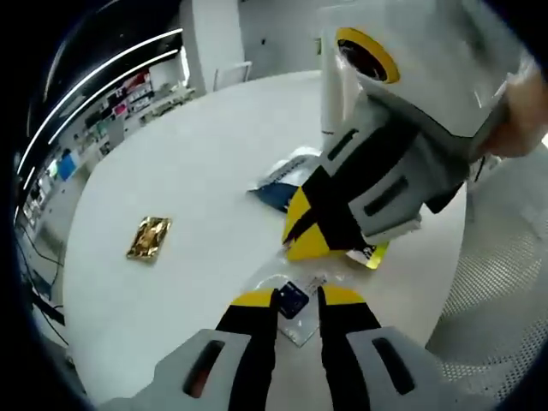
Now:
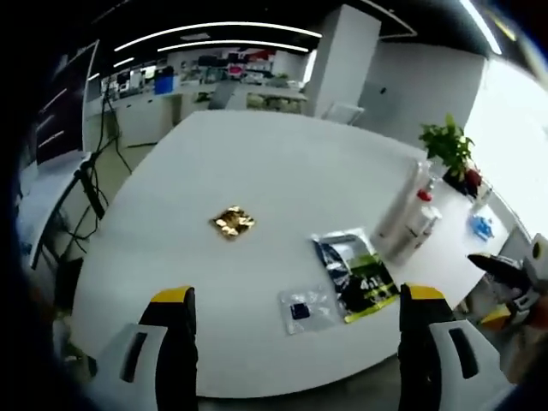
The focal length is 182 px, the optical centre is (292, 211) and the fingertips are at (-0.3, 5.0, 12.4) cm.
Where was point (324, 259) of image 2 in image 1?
[278, 201]
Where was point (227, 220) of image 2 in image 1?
[142, 240]
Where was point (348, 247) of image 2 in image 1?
[302, 170]
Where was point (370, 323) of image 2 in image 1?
[403, 244]
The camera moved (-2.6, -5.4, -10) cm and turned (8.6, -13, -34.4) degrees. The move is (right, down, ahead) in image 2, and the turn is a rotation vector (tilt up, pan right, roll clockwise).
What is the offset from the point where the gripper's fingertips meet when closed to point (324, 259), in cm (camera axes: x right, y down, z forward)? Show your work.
In image 1: (278, 201)
Lens distortion: too large to triangulate
Depth ≈ 27.8 cm
Right of the camera ≈ 5.2 cm
Down from the camera ≈ 7.7 cm
Offset = (right, down, depth) - fingertips = (5.2, 7.7, 27.8) - (-0.3, 5.0, 12.4) = (5.5, 2.7, 15.4) cm
Is that point where the fingertips would close? no
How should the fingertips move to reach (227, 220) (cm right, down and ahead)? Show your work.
In image 1: (142, 240)
Lens distortion: too large to triangulate
Depth ≈ 30.4 cm
Right of the camera ≈ -11.3 cm
Down from the camera ≈ 1.7 cm
Offset = (right, down, depth) - fingertips = (-11.3, 1.7, 30.4) - (-0.3, 5.0, 12.4) = (-11.0, -3.3, 18.0) cm
Is that point where the fingertips would close? no
